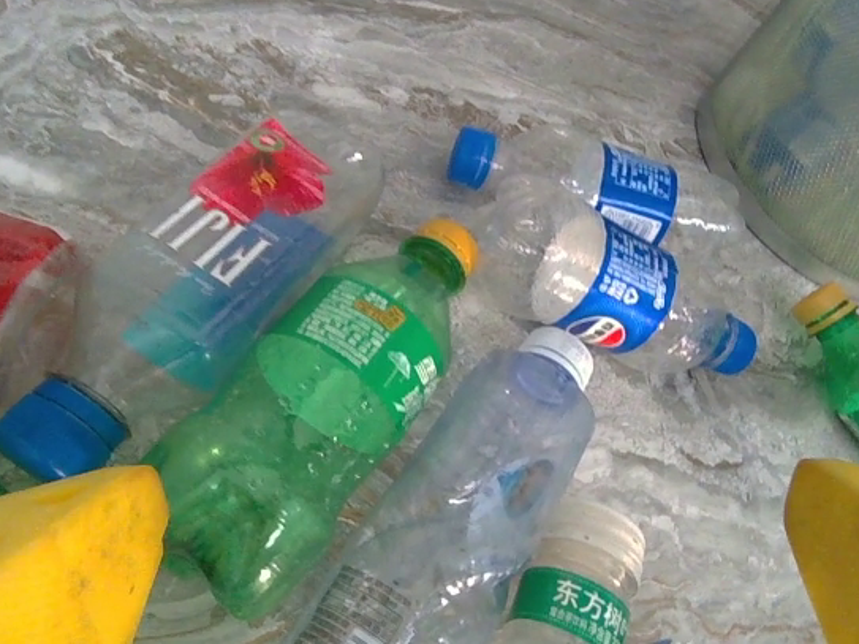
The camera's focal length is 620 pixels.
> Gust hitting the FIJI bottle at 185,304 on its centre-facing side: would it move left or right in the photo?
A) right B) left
B
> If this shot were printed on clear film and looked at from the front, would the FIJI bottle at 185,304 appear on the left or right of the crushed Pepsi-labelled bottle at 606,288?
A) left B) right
A
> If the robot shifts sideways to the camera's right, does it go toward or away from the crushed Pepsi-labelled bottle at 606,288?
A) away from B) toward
B
